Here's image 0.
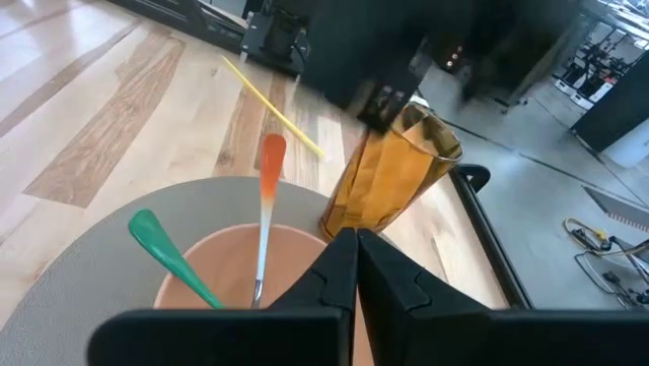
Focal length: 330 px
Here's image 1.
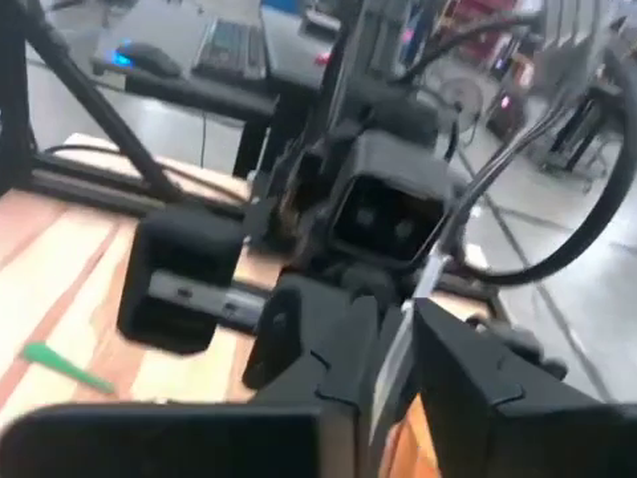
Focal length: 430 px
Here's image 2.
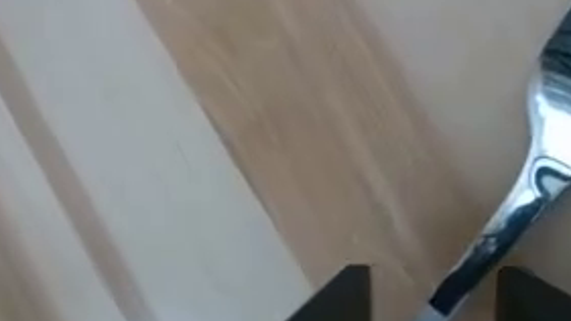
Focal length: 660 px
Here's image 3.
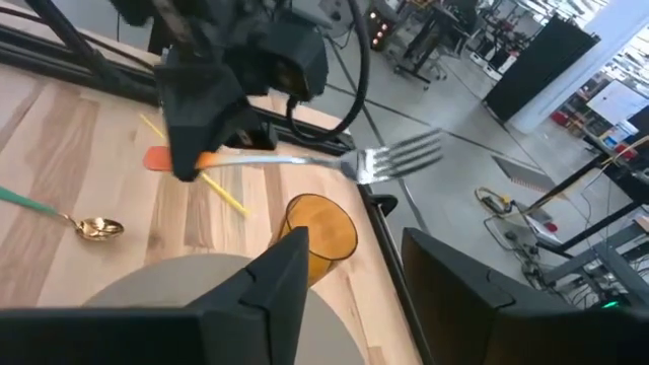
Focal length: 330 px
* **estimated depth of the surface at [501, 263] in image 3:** 2.85 metres.
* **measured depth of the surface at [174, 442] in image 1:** 0.04 metres.
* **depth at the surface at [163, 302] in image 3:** 0.39 metres.
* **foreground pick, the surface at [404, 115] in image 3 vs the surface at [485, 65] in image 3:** The surface at [404, 115] in image 3.
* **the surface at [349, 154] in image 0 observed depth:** 0.53 metres.
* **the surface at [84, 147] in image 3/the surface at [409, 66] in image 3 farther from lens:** The surface at [409, 66] in image 3.
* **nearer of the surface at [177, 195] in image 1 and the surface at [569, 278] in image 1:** The surface at [177, 195] in image 1.
